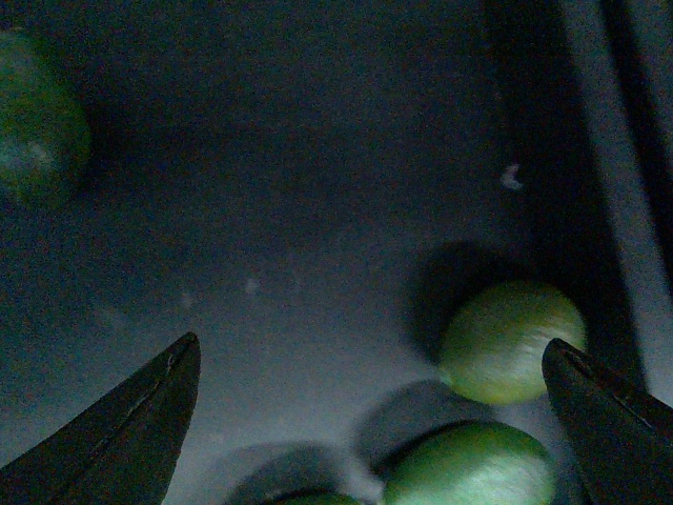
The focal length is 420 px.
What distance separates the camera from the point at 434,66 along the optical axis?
291mm

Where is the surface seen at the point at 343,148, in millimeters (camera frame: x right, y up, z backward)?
(4, 70, -271)

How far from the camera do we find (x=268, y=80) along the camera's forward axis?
26.8cm

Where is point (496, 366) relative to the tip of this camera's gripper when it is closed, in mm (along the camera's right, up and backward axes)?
(77, -35, -121)

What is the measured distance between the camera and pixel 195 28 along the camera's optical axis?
264 mm

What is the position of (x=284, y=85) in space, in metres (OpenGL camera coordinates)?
(-0.034, 0.111, -0.270)

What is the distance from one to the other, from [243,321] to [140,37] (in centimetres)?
18.6

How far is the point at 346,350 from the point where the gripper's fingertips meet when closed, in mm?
153

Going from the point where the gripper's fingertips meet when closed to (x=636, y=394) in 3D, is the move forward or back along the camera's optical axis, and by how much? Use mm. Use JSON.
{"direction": "back", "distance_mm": 22}

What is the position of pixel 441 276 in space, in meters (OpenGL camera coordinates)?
(0.066, -0.012, -0.266)

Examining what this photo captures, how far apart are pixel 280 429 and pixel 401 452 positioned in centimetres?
7.2

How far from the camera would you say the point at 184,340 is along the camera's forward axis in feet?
0.30

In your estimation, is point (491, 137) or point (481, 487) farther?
point (491, 137)

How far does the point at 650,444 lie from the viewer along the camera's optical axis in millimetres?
71

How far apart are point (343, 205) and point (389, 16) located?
14.2 centimetres

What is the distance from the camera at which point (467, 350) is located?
0.23m

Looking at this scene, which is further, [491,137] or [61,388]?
[491,137]

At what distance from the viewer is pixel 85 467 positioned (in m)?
0.06

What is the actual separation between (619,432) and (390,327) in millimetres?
180

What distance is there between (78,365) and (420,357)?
0.19 metres

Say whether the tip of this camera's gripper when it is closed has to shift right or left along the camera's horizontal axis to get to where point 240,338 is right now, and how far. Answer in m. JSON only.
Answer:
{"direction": "left", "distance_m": 0.063}

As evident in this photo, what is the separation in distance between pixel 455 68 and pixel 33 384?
0.33m

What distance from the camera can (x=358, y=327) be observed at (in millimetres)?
253

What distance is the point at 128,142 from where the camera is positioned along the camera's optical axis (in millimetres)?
245
